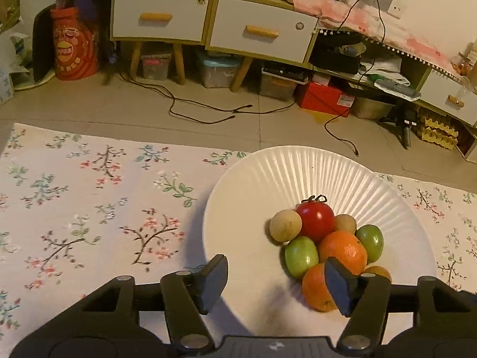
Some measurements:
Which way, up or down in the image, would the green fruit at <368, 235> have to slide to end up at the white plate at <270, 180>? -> up
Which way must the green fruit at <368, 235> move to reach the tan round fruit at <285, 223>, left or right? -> left
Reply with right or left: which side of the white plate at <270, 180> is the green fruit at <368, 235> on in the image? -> right
